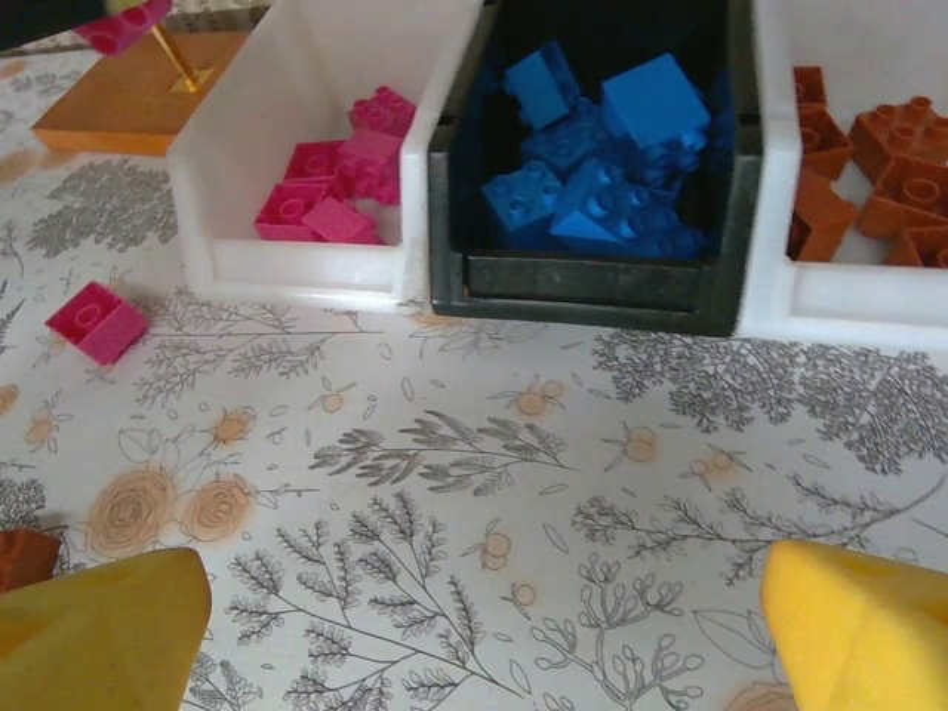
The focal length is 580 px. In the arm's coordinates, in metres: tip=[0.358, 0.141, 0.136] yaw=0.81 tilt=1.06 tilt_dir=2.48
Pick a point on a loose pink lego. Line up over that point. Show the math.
Loose pink lego: pixel (97, 320)
Going straight down, the gripper lands at: (549, 668)
Gap right in the picture ≈ -0.209 m
Gap up in the picture ≈ 0.157 m
Picture right, in the arm's axes = (cos(yaw), sin(yaw)) = (cos(0.81), sin(0.81)) = (0.689, 0.724)
Picture up, in the arm's axes = (-sin(yaw), cos(yaw)) = (-0.724, 0.689)
Move = gap right · picture right + gap up · picture up = -0.209 · (0.689, 0.724) + 0.157 · (-0.724, 0.689) = (-0.258, -0.043) m
New position = tip + move = (0.358, 0.141) + (-0.258, -0.043) = (0.100, 0.098) m
Distance to move = √((-0.258)² + (-0.043)²) = 0.262 m
Lined up before moving (within 0.02 m)? 0.262 ≥ 0.02, so no
